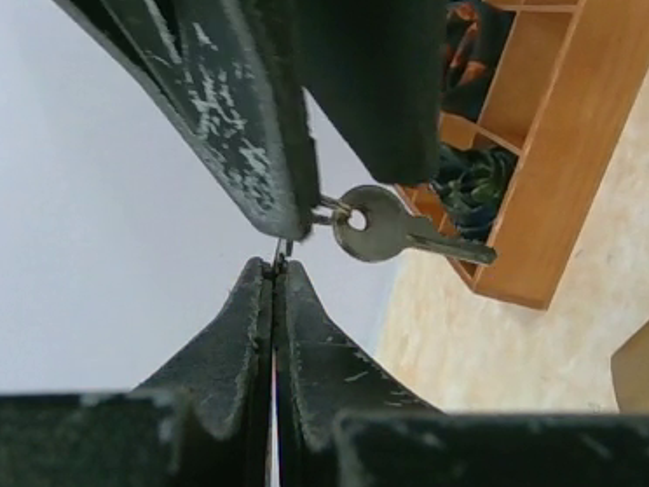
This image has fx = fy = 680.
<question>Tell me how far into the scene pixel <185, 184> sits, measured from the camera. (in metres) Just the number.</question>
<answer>0.702</answer>
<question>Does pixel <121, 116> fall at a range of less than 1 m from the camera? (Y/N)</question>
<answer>Y.</answer>
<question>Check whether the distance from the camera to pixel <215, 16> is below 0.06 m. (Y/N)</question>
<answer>N.</answer>
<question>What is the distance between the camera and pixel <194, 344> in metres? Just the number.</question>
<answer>0.098</answer>
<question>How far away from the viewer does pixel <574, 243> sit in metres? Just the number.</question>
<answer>0.413</answer>
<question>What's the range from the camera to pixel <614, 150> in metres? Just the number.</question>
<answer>0.395</answer>
